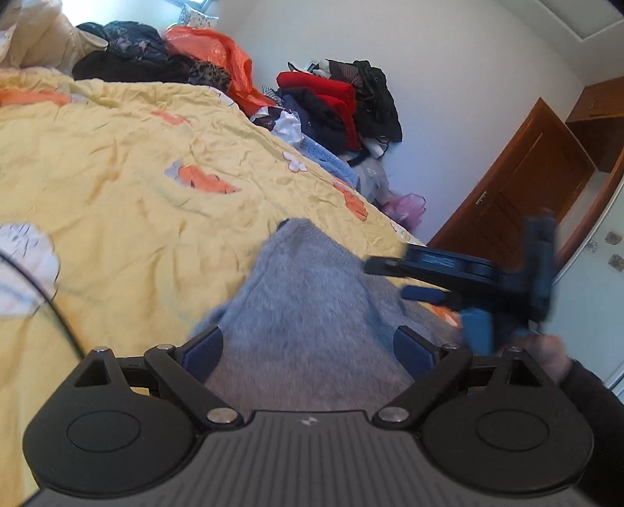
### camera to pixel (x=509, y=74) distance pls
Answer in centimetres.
166 centimetres

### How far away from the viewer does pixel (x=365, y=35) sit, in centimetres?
190 centimetres

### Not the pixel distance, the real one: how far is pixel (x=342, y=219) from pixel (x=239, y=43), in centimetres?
271 centimetres

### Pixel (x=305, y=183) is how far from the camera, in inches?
21 inches

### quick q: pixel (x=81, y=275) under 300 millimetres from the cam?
yes

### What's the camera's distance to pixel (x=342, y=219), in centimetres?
50 centimetres

